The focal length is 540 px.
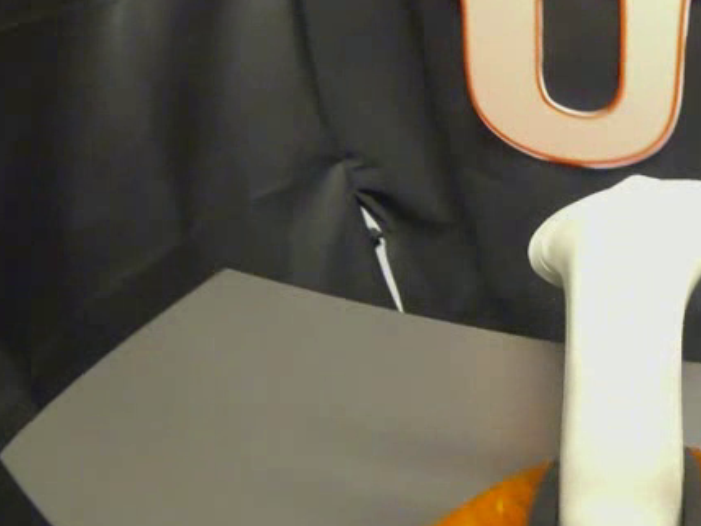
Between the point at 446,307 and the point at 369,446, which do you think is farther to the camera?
the point at 446,307

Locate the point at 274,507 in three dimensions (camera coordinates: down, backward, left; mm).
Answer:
(155, -287, 62)

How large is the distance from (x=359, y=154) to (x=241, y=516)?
0.807 metres

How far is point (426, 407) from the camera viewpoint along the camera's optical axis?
0.333m

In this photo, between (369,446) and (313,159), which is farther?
(313,159)

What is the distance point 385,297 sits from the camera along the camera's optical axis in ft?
3.766

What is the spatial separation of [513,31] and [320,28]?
378 mm

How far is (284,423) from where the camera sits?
0.352 metres

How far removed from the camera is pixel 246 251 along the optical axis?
937mm

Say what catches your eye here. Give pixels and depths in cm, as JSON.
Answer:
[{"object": "grey tabletop", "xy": [280, 413], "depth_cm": 36.1}]

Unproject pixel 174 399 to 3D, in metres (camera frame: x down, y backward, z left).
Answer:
(0.115, -0.402, 0.152)

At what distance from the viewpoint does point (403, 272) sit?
1115mm

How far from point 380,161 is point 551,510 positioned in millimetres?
907

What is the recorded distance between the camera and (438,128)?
0.870 meters

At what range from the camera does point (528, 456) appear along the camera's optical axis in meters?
0.272

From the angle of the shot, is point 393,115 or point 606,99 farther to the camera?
point 393,115

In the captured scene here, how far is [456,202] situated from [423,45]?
31.8 cm

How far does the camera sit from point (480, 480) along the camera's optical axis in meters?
0.266
